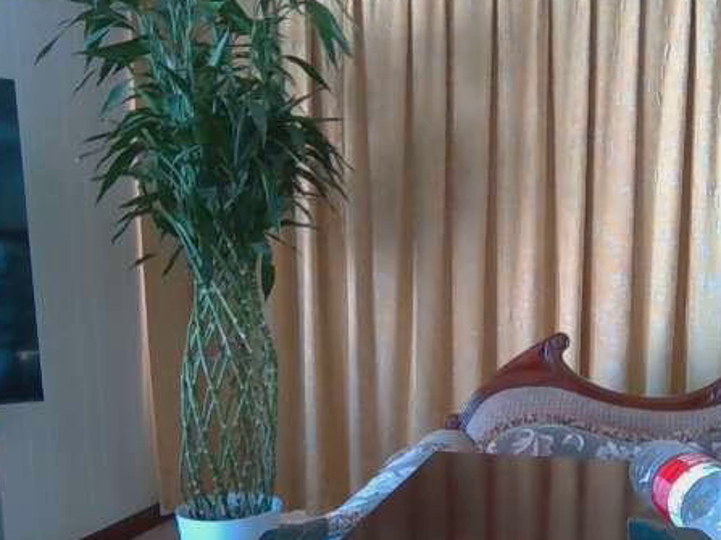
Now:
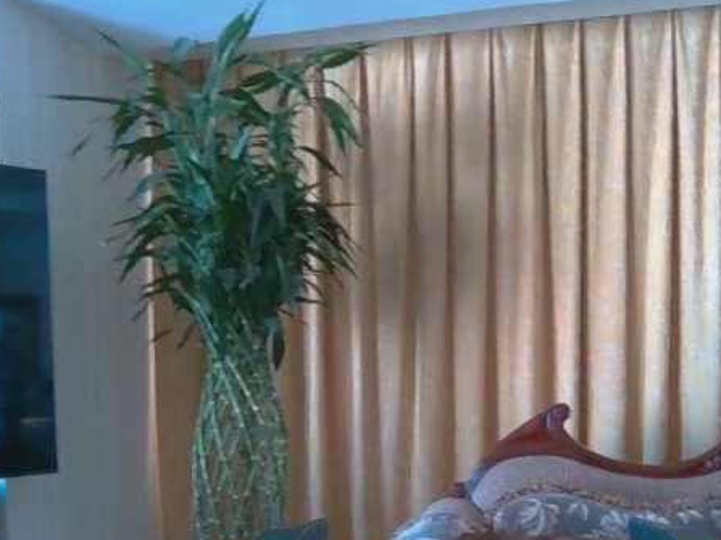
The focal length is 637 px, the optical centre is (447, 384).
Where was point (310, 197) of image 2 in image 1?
[297, 111]
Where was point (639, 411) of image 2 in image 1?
[643, 342]
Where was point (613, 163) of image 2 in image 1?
[624, 78]
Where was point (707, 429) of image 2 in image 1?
[712, 361]
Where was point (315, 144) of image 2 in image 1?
[305, 55]
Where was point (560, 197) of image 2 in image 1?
[566, 115]
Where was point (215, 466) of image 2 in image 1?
[203, 395]
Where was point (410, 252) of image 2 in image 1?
[407, 175]
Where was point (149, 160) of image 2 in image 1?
[130, 75]
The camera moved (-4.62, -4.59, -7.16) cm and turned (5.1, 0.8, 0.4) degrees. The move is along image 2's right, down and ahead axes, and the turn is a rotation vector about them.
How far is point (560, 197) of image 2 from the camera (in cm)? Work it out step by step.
In image 1: (566, 115)
Lens distortion: small
Corrected for the turn = (566, 115) rotated by (-5.1, -0.8, -0.4) degrees = (551, 179)
Disparity in y = 179 − 197 = -18 px
Pixels from centre = 179 − 384 = -205 px
Depth = (focal length × move down − pixels from centre × move ahead) / disparity = (637 × (-4.59) − (-205) × (-7.16)) / (-18) = (-2923.83 − 1467.8) / (-18) = -4391.63 / (-18) = 244.0 cm
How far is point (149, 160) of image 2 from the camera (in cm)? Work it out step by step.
In image 1: (130, 75)
Lens distortion: small
Corrected for the turn = (130, 75) rotated by (-5.1, -0.8, -0.4) degrees = (129, 143)
Disparity in x = 129 − 149 = -20 px
Pixels from centre = 129 − 447 = -318 px
Depth = (focal length × move right − pixels from centre × move ahead) / disparity = (637 × (-4.62) − (-318) × (-7.16)) / (-20) = (-2942.94 − 2276.88) / (-20) = -5219.82 / (-20) = 261.0 cm
